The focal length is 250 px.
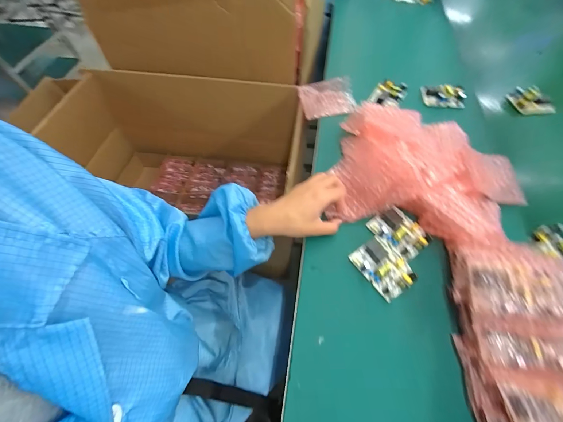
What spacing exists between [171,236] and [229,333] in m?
0.23

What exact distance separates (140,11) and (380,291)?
75.4 cm

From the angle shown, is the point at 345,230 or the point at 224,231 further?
the point at 345,230

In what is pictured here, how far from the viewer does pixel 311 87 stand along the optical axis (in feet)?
1.97

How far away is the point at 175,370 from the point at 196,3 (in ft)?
2.18

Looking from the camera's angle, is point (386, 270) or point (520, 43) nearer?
point (386, 270)

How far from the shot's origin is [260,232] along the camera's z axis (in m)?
0.38

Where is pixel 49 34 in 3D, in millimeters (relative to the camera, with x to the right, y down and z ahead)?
(-1736, -1326, 1863)

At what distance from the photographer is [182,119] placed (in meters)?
0.80

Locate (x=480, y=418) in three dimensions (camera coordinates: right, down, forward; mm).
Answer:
(221, 230, 276)

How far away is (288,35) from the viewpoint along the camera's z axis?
1.862 feet

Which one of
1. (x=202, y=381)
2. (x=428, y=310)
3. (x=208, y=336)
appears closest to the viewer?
(x=428, y=310)

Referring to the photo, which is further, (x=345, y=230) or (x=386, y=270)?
(x=345, y=230)

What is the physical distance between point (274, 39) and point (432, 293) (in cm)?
61.5

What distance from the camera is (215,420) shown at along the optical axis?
0.41 meters

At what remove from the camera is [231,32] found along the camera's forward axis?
0.58 m

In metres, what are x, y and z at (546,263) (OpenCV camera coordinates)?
(0.318, 0.063, 0.298)

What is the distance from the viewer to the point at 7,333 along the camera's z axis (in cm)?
16.1

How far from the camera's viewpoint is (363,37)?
1091 mm

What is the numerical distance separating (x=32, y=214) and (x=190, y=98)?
635 mm

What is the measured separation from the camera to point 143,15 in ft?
1.85

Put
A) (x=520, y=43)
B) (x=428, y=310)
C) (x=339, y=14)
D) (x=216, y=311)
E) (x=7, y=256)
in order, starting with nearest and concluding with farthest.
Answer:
1. (x=7, y=256)
2. (x=428, y=310)
3. (x=216, y=311)
4. (x=339, y=14)
5. (x=520, y=43)

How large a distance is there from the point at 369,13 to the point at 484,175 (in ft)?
2.97
